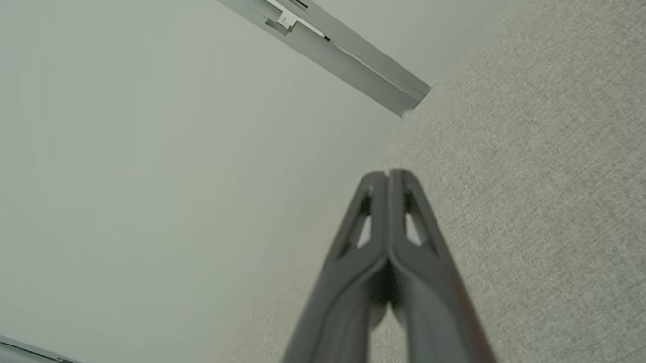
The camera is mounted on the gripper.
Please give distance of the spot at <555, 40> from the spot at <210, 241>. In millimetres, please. 835
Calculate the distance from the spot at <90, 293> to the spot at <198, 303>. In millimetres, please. 230
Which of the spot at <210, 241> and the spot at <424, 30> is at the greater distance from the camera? spot at <210, 241>
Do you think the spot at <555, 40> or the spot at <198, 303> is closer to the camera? spot at <555, 40>
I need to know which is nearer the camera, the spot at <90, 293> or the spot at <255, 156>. spot at <255, 156>
